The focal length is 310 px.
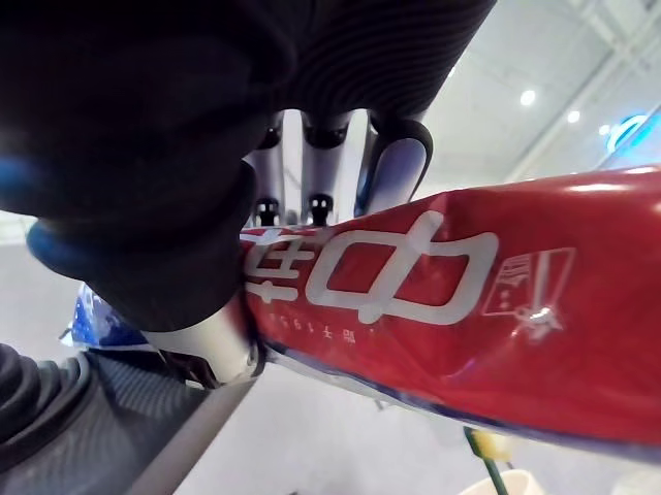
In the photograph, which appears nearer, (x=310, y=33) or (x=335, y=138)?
(x=310, y=33)

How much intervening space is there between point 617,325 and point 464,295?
0.023 m

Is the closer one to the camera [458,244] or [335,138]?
[458,244]

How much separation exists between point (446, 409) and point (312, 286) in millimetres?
40

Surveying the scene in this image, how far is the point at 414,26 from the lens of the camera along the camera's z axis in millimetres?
53

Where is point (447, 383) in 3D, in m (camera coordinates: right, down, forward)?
(0.025, 0.025, 0.063)

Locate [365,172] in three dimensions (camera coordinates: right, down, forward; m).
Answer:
(0.013, -0.027, 0.099)

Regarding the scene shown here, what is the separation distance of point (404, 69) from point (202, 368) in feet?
0.267

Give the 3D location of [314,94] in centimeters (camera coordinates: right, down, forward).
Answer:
(-0.2, -3.4, 6.4)

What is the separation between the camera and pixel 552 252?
5.7 cm

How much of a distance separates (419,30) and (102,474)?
160 millimetres

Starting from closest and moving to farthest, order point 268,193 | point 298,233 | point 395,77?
point 395,77 → point 298,233 → point 268,193

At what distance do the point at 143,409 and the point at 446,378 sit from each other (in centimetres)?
12.1

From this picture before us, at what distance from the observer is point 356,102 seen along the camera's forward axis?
0.225ft

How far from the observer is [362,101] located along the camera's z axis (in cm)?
6.9

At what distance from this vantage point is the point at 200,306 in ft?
0.220

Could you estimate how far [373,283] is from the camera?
6.6cm

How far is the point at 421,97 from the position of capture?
0.235ft

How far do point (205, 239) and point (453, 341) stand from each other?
0.054 metres

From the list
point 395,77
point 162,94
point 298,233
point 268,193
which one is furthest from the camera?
point 268,193

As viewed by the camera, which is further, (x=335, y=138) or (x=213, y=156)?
(x=335, y=138)

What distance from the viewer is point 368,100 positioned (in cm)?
6.9

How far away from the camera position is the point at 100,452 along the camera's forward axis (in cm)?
11.5
